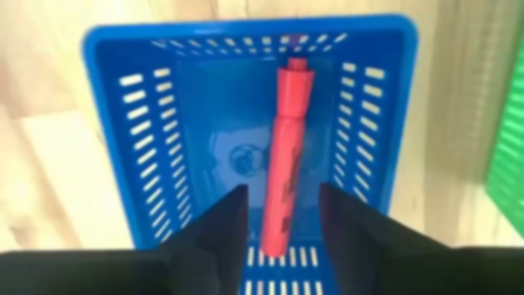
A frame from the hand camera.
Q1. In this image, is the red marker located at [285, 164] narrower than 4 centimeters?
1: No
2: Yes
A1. 2

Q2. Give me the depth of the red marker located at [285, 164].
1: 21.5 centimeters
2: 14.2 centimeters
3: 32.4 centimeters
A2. 2

